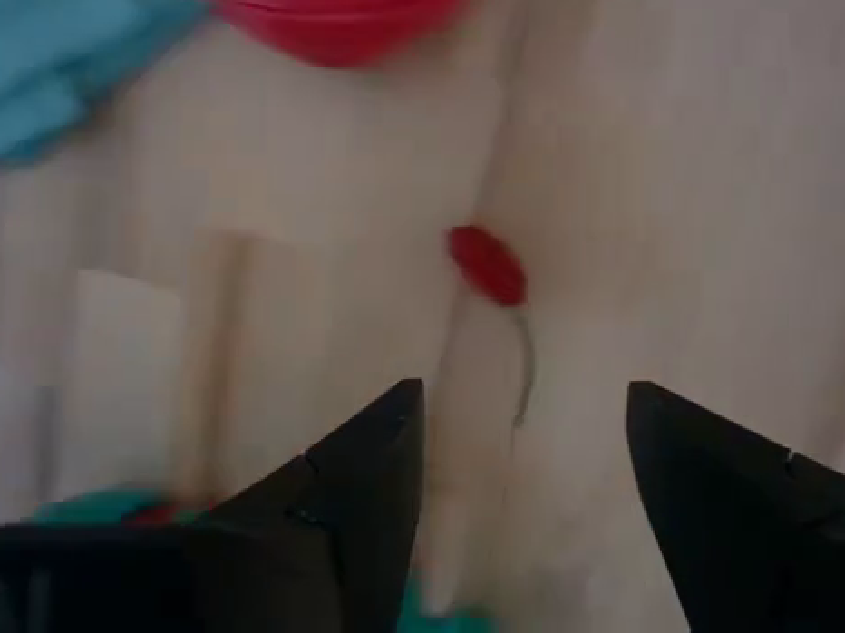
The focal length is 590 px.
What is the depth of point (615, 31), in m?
0.175
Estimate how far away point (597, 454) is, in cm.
20.5
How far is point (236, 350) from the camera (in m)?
0.209
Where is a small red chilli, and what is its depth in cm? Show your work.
Location: (492, 271)
Edge pixels: (452, 228), (524, 300)
Apparent size = sqrt((524 - 452)^2 + (300 - 228)^2) = 102 px
Actual size: about 3.3 cm
Depth = focal length * actual size / apparent size = 590 * 3.3 / 102 = 19.1 cm
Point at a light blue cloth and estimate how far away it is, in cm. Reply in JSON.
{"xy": [11, 49], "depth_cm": 18.1}
